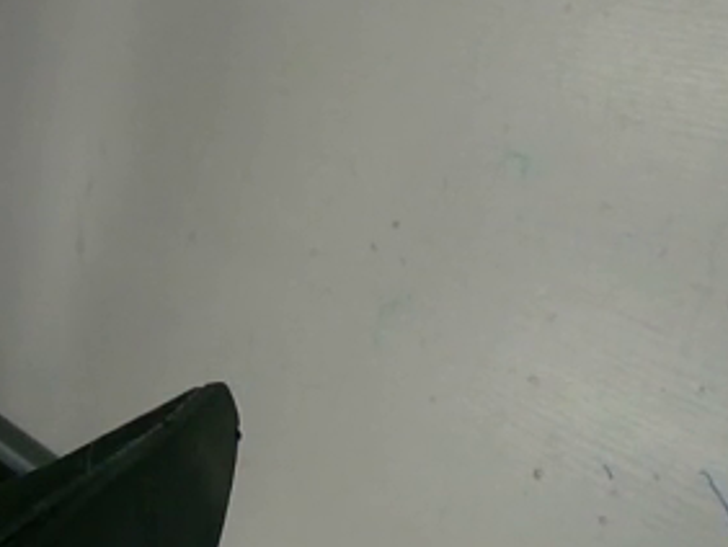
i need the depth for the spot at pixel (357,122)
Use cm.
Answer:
Maybe 45.6 centimetres.
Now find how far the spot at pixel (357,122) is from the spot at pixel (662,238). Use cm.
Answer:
roughly 15.9 centimetres
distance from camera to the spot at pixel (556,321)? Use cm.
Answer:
The depth is 38.0 centimetres.
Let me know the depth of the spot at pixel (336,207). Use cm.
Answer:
It's 46.2 centimetres away.
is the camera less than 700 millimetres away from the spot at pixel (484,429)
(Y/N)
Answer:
Y
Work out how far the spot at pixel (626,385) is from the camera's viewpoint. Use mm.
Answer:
It's roughly 358 millimetres from the lens.
